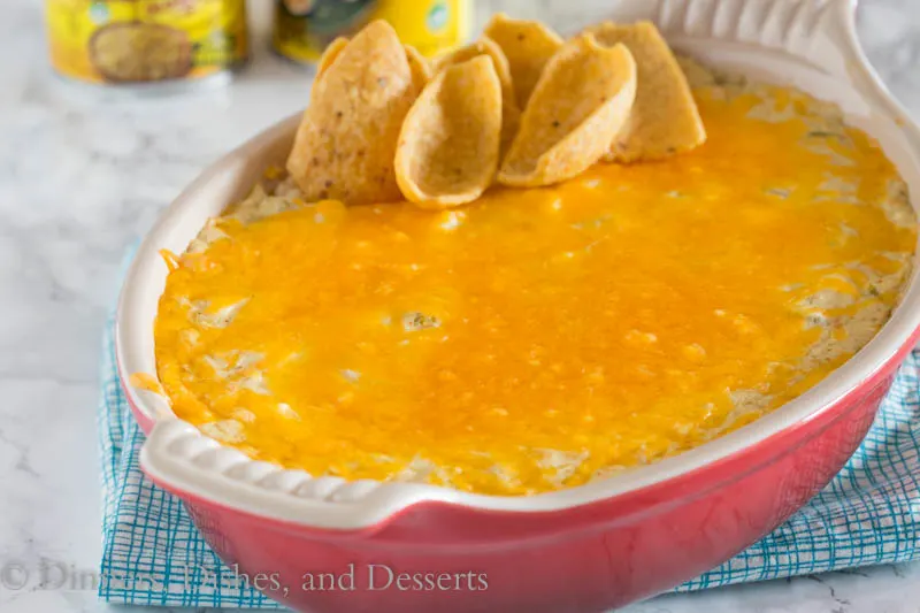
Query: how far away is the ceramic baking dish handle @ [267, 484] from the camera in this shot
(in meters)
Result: It's about 0.420 m away.
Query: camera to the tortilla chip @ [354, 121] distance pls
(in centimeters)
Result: Around 54.1 cm.
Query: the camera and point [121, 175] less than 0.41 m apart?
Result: no
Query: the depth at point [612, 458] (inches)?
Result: 17.8 in from the camera.
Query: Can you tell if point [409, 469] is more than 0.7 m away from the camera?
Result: no
